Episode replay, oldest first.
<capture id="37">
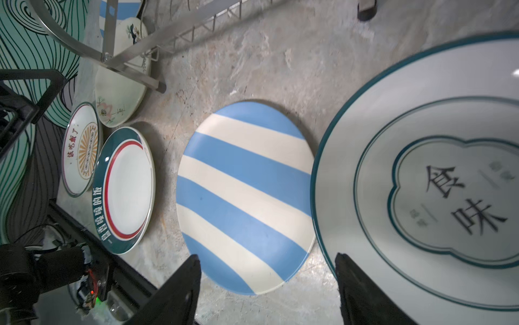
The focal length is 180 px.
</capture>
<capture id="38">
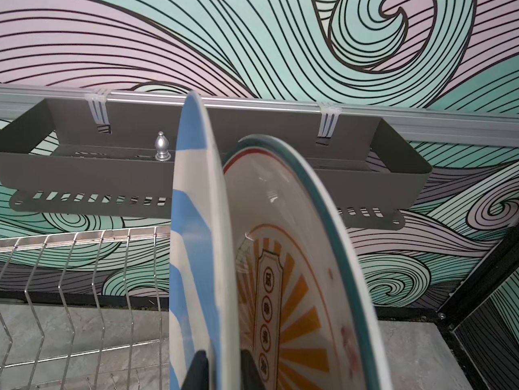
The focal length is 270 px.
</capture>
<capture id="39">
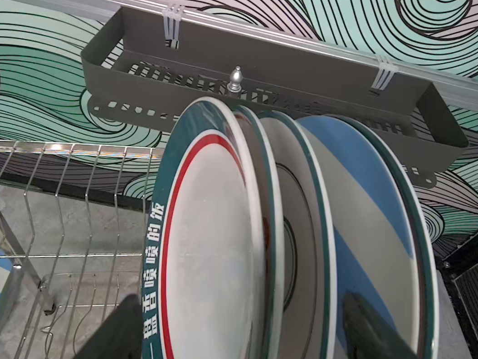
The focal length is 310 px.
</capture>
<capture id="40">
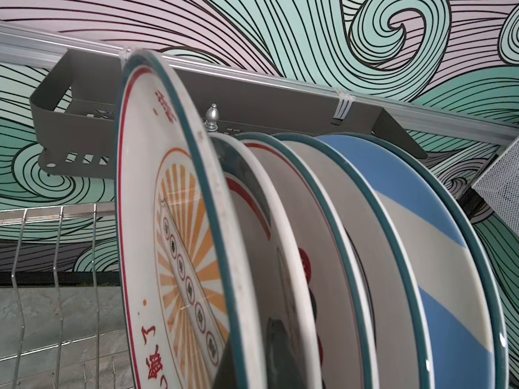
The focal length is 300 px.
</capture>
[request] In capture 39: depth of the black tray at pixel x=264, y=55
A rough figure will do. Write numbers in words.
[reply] three hundred ninety millimetres
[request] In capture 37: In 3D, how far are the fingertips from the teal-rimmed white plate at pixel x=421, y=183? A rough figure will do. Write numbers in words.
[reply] one hundred thirty-five millimetres
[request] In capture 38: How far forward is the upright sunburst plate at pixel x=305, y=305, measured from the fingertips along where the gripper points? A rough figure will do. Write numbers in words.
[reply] twenty-two millimetres
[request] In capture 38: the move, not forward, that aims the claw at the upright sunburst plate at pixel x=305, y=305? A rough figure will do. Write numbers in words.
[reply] right by thirty-six millimetres, then up by three millimetres
